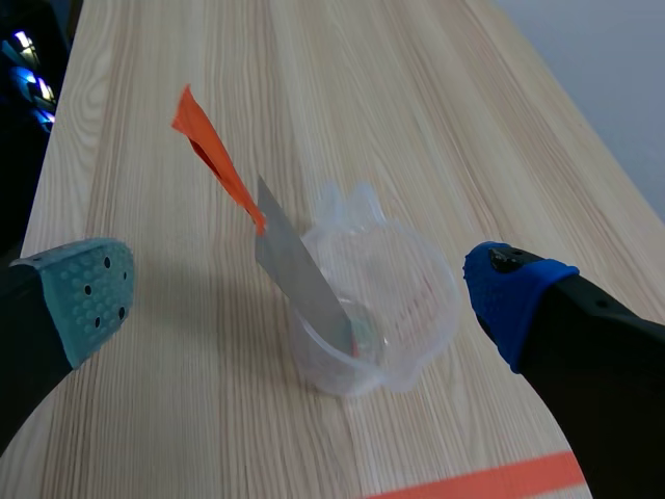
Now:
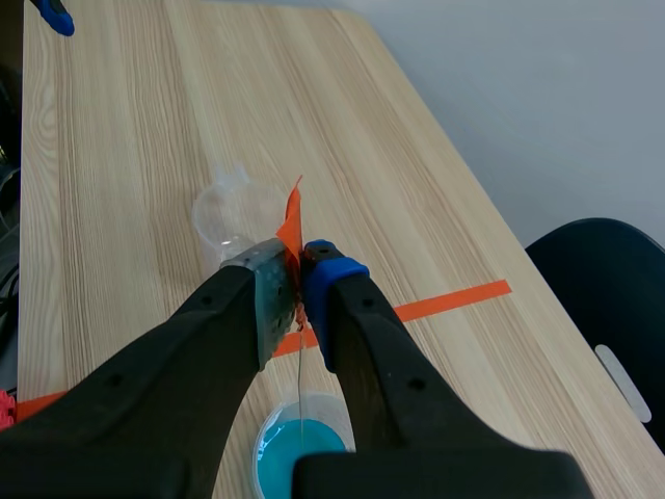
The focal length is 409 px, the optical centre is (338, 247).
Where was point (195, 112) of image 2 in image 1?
[291, 103]
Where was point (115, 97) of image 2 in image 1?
[188, 73]
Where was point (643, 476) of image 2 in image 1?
out of view
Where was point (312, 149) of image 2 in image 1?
[446, 170]
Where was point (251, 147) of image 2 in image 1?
[364, 158]
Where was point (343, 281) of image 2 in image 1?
on the gripper
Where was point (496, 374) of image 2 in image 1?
out of view
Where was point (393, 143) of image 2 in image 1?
[554, 174]
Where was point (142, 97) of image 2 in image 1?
[223, 76]
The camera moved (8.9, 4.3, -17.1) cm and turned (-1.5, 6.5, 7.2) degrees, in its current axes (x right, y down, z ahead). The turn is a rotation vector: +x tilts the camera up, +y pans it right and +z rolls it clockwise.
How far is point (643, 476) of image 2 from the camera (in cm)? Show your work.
Same point in image 1: out of view, so can't triangulate
Estimated depth ≈ 43.1 cm
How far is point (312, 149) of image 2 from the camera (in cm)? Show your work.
Same point in image 1: (446, 170)
Lens distortion: small
Without the rotation = (446, 170) rotated by (1.5, -6.5, -7.2) degrees = (387, 151)
Disparity in x = 387 - 312 = 75 px
Pixels from centre = 387 - 338 = 49 px
Depth = (focal length × move right - pixels from centre × move ahead) / disparity = (409 × 8.9 - 49 × (-17.1)) / 75 = (3640.1 - (-837.9)) / 75 = 4478 / 75 = 59.7 cm
